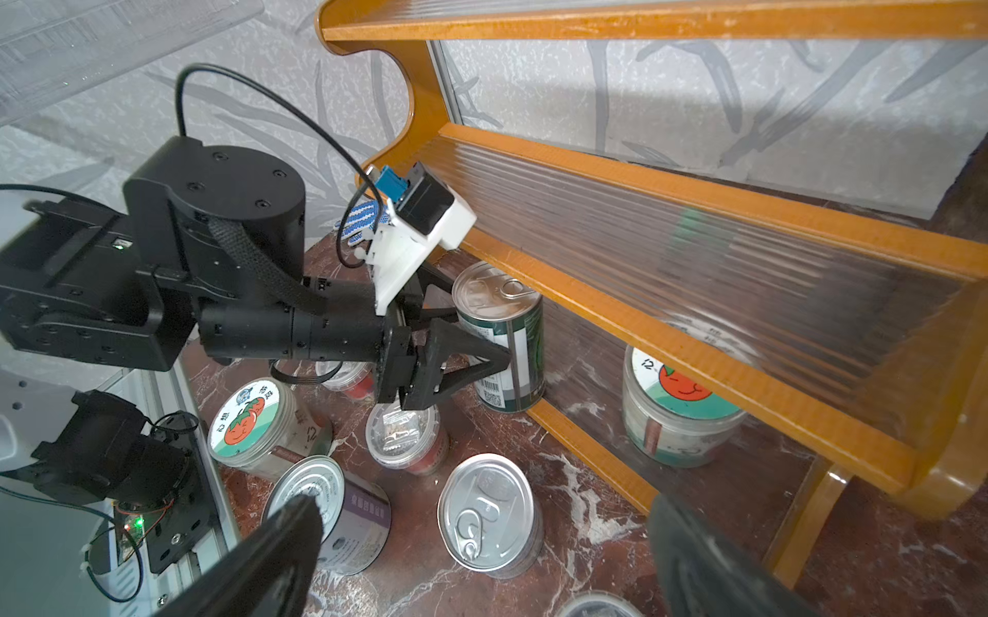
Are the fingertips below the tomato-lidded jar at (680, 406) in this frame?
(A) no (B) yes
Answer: (B) yes
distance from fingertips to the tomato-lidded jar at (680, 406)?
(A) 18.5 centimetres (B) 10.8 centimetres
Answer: (A) 18.5 centimetres
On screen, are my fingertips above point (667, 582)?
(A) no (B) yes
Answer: (B) yes
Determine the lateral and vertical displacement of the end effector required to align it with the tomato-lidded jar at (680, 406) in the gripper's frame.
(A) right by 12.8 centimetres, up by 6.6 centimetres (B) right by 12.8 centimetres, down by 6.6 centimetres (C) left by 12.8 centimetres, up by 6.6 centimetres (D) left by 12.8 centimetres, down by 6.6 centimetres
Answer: (B) right by 12.8 centimetres, down by 6.6 centimetres
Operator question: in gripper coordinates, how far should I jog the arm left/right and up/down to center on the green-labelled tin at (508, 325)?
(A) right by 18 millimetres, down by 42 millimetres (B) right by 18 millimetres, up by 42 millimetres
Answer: (A) right by 18 millimetres, down by 42 millimetres
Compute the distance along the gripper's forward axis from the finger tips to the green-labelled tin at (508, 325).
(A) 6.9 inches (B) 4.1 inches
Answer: (A) 6.9 inches
